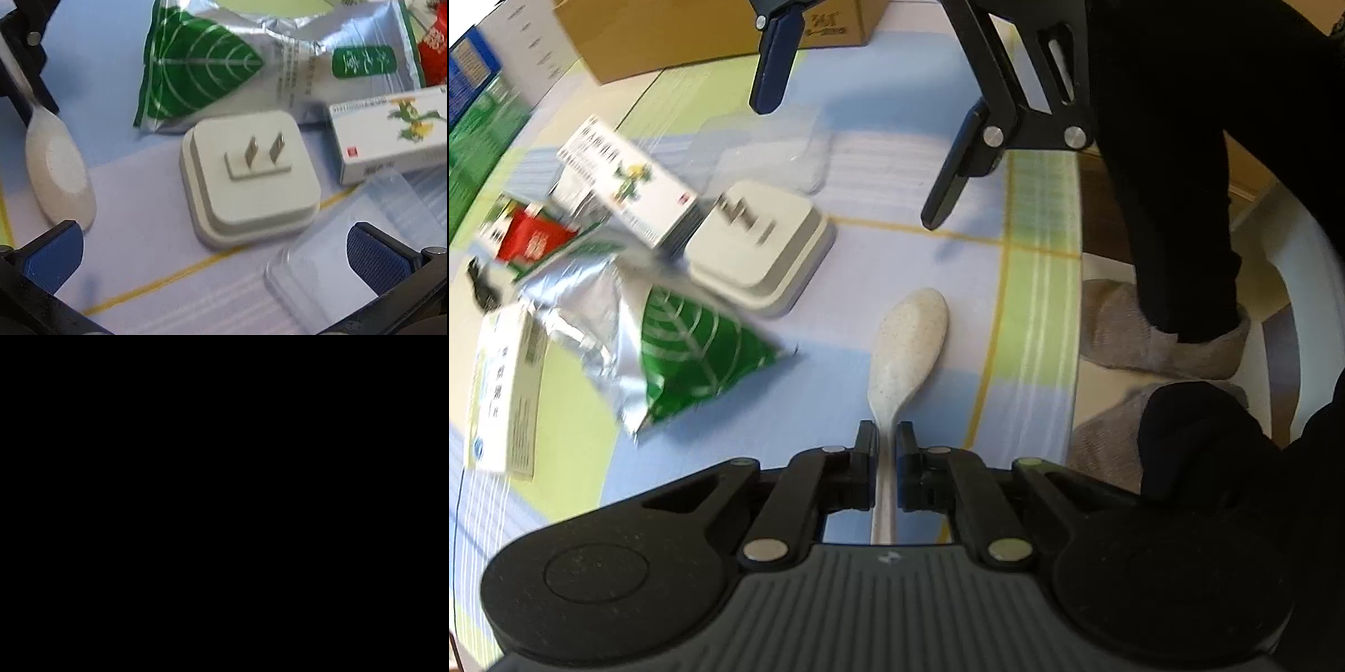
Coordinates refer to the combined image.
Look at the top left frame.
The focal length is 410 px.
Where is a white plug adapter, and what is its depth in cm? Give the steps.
Position in the image: (250, 182)
Edges: (185, 192), (311, 161)
Apparent size = √((311 − 185)² + (192 − 161)²) = 130 px
True size ≈ 6.3 cm
Depth = focal length × true size ÷ apparent size = 410 × 6.3 ÷ 130 = 19.9 cm
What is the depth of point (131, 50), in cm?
25.5
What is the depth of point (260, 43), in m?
0.210
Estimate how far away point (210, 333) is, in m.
0.172
